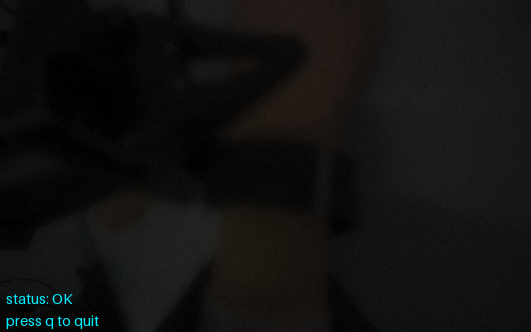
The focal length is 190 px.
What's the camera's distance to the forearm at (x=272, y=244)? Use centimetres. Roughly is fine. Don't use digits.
six centimetres
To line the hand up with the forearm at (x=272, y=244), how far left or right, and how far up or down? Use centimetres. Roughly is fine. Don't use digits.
right zero centimetres and up four centimetres
